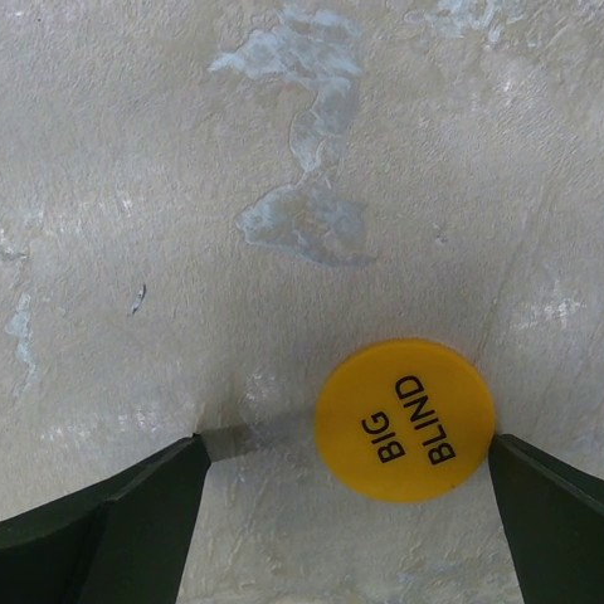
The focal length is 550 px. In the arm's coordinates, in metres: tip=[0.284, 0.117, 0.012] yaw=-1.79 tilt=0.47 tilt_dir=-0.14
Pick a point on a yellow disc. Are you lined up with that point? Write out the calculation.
Yellow disc: pixel (403, 405)
Spot straight below the gripper: (347, 437)
Gap right in the image ≈ 0.015 m
Gap up in the image ≈ 0.011 m
Image right, in the arm's axes = (cos(yaw), sin(yaw)) = (cos(-1.79), sin(-1.79)) = (-0.217, -0.976)
Image up, in the arm's axes = (-sin(yaw), cos(yaw)) = (0.976, -0.217)
Move = gap right × image right + gap up × image up = 0.015 × (-0.217, -0.976) + 0.011 × (0.976, -0.217) = (0.007, -0.017) m
Target = tip + move = (0.284, 0.117) + (0.007, -0.017) = (0.291, 0.100) m
Distance to move = √(0.007² + (-0.017)²) = 0.018 m
Lined up (within 0.02 m)? 0.018 < 0.02, so yes
